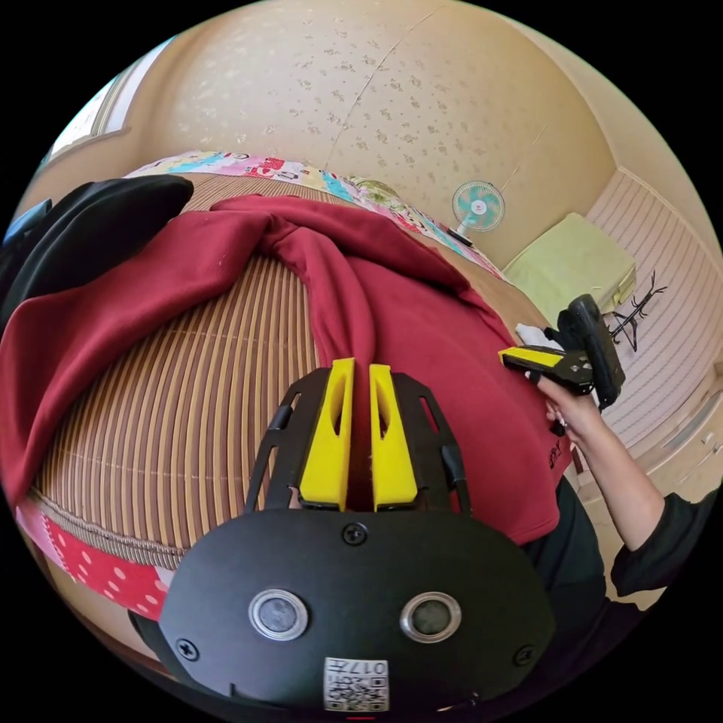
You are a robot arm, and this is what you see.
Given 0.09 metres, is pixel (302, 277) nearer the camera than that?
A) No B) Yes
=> A
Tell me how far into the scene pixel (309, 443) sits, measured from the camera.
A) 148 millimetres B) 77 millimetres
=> B
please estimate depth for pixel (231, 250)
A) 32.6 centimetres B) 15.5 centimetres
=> B
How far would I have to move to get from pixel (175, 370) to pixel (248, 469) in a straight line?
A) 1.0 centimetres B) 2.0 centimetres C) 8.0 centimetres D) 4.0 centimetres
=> C
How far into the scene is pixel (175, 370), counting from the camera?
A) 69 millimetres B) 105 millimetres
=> B
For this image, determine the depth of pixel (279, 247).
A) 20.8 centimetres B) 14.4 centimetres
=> A
